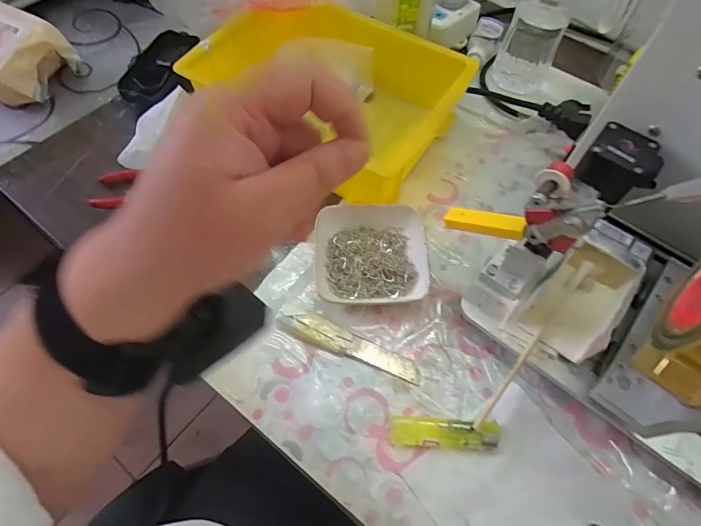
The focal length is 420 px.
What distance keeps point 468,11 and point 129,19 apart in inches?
17.38

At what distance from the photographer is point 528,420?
1.043 ft

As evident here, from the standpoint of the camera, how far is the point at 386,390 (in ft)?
1.09

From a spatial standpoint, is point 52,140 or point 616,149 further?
point 52,140

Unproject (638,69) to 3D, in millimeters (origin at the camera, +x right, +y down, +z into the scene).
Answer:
(205, -138, 301)

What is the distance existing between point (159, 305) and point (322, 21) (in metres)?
0.38

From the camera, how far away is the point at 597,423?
32.4 cm

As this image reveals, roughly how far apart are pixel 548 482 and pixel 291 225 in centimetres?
27.4

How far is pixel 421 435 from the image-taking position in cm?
31.4

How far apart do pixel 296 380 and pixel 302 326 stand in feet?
0.14

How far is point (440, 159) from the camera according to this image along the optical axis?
0.45 meters

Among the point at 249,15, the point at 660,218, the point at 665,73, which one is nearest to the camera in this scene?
the point at 665,73

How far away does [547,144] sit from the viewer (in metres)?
0.46

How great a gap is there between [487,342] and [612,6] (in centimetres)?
39.5

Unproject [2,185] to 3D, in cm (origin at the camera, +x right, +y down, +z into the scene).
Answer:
(-35.9, -8.0, 43.7)

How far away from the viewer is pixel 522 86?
19.86 inches

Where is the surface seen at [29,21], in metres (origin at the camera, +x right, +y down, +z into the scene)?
(-0.361, -0.272, 0.477)

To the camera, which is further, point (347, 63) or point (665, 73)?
point (347, 63)

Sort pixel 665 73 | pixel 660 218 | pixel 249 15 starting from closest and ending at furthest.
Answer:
pixel 665 73
pixel 660 218
pixel 249 15

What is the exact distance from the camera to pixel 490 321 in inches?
13.31

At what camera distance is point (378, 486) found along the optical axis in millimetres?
299

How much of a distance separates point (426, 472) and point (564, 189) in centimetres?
21.4

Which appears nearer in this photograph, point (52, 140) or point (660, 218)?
point (660, 218)
